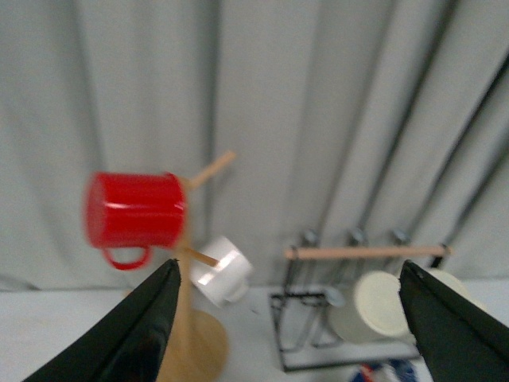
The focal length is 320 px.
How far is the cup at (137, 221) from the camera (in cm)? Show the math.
Physical size ≈ 8.4 cm
Endpoints: (85, 221), (184, 221)
Size in pixels = 184 − 85 = 99 px
Distance = focal length × physical size ÷ size in pixels = 320 × 8.4 ÷ 99 = 27.2 cm
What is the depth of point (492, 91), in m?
0.357
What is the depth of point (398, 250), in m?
0.421
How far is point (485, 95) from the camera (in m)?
0.360
